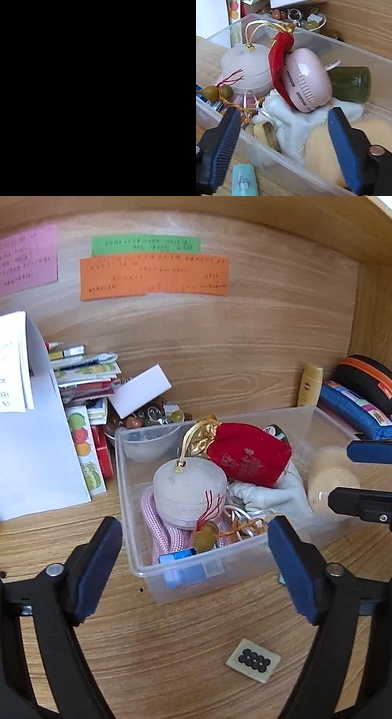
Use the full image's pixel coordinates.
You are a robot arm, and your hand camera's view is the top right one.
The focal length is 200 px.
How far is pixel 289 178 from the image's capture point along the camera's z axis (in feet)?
0.485

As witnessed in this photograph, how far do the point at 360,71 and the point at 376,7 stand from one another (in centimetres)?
16.0

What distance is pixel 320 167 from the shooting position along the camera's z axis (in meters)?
0.143

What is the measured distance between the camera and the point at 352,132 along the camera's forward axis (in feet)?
0.301

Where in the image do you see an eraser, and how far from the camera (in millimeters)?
(267, 134), 180 millimeters

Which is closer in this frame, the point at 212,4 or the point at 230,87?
the point at 230,87

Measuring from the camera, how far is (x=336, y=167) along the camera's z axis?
13.0 centimetres

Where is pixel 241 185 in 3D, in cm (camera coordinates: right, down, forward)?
(-4.7, 8.4, 17.1)

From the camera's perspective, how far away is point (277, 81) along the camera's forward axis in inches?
6.55

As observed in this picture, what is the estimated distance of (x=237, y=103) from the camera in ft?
0.703

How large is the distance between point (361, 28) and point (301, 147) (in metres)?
0.250

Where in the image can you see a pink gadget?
(307,84)

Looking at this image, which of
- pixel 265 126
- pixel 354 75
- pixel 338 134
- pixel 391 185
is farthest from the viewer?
pixel 354 75

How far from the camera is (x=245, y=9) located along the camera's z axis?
28.1 cm

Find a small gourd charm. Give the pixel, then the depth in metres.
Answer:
(217,91), 0.199 metres

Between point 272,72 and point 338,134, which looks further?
point 272,72

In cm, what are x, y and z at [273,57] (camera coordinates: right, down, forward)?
(-1.7, -3.4, 16.1)

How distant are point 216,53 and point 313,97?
5.75 inches

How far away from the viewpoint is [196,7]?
0.304m

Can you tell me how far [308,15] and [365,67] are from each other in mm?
144
